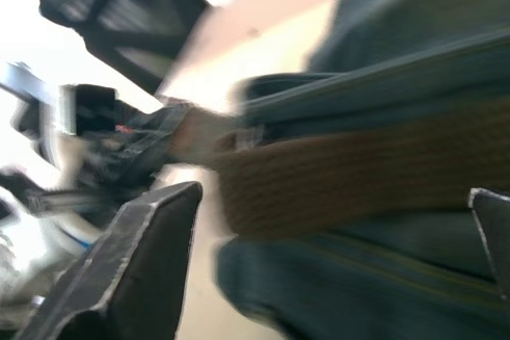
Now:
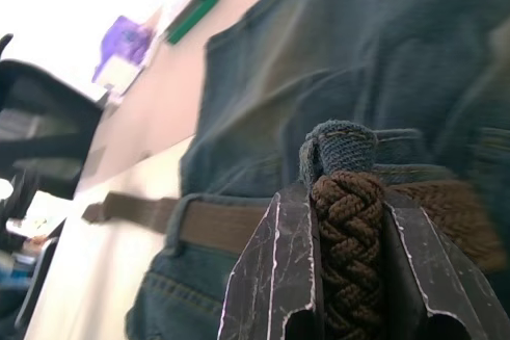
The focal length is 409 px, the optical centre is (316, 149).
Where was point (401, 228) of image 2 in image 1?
on the gripper
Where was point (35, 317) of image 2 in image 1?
hidden
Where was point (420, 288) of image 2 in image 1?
on the gripper
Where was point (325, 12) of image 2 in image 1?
out of view
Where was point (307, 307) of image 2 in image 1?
on the gripper
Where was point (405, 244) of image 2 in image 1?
on the gripper
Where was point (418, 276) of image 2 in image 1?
on the gripper
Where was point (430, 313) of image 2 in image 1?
on the gripper
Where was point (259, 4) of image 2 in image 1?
out of view
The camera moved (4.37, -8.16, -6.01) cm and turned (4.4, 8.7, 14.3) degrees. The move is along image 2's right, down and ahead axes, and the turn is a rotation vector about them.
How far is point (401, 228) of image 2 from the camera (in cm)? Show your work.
In image 1: it moves with the camera, so can't triangulate
Depth ≈ 7.2 cm
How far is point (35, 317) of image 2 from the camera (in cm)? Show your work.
In image 1: hidden, so can't triangulate
Depth ≈ 66.0 cm
